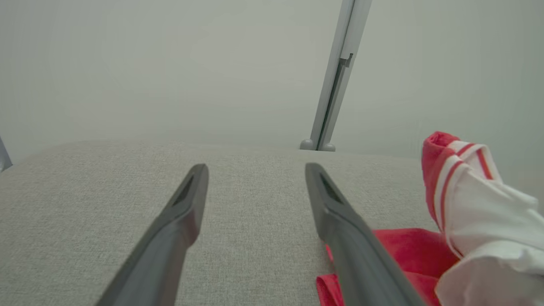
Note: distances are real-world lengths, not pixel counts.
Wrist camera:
From the spot at pixel (456, 151) to the spot at pixel (238, 248) it is 19.0 centimetres.
In camera coordinates, the garment near (472, 203) has a depth of 15.4 centimetres.
The nearer to the camera, of the spot at pixel (456, 151) and the spot at pixel (184, 200), is the spot at pixel (184, 200).
Depth comparison of the spot at pixel (439, 201) and the spot at pixel (103, 19): the farther is the spot at pixel (103, 19).
Of the spot at pixel (238, 248) and the spot at pixel (78, 23), the one sitting further away is the spot at pixel (78, 23).
